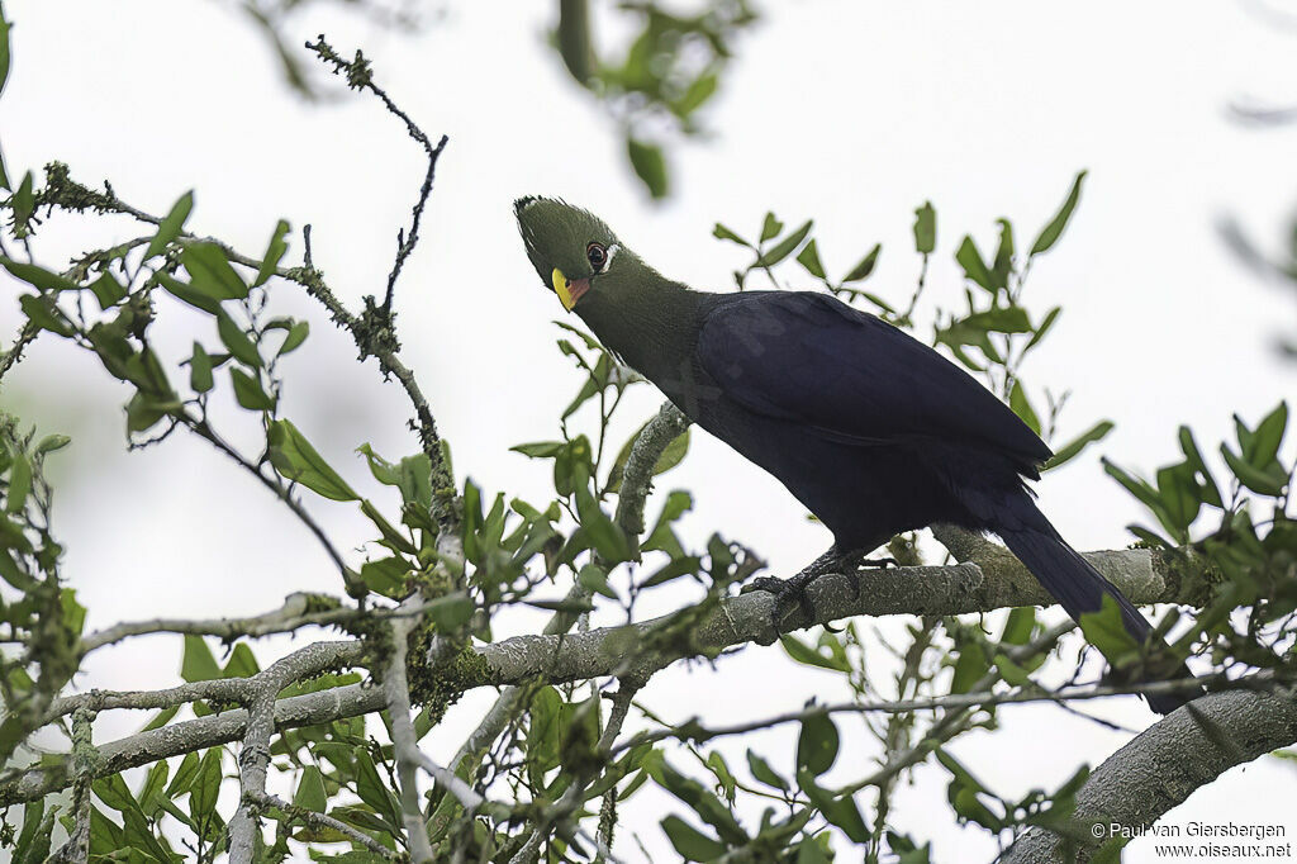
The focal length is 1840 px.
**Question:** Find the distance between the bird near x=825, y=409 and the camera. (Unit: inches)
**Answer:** 33.4 inches.

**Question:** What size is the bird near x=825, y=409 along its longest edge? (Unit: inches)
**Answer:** 15.0 inches.

